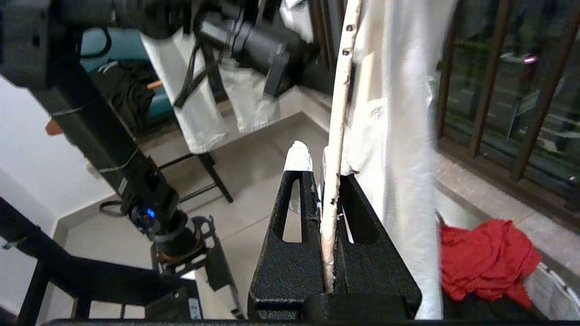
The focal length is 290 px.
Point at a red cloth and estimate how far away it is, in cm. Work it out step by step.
Location: (490, 256)
Edge pixels: (485, 298), (492, 220)
Apparent span = √((492 − 485)² + (298 − 220)²) = 78 px
Physical span ≈ 16.7 cm
Distance = focal length × physical span / apparent span = 290 × 16.7 / 78 = 62.1 cm
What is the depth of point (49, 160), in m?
1.368
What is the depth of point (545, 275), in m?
0.565
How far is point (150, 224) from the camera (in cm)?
55.5
